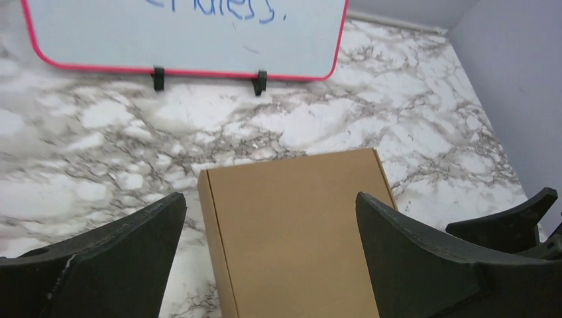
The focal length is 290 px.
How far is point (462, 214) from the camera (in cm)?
55.6
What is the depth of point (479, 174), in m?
0.624
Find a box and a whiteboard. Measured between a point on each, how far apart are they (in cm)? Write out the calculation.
Box: at (278, 205), depth ≈ 34.5 cm
Whiteboard: at (221, 38), depth ≈ 40.5 cm
Difference in the image plane ≈ 24.1 cm
Depth difference = 40.5 - 34.5 = 6.0 cm
Distance = √(difference in the image plane² + depth difference²) = √(24.1² + 6.0²) = 24.8 cm
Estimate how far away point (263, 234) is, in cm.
32.5
